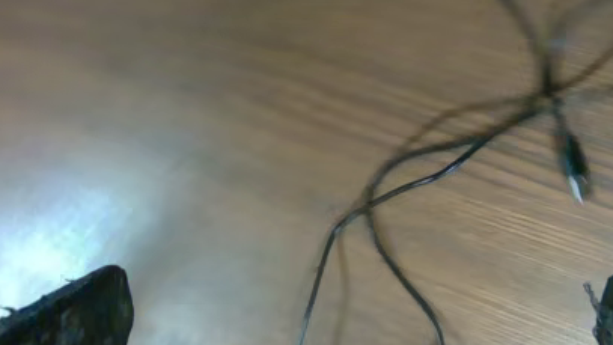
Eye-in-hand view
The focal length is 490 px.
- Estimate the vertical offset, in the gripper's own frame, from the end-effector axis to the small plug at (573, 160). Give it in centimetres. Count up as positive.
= -6
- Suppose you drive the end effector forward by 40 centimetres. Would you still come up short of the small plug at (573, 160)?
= no
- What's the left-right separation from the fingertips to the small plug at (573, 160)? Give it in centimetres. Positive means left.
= -11
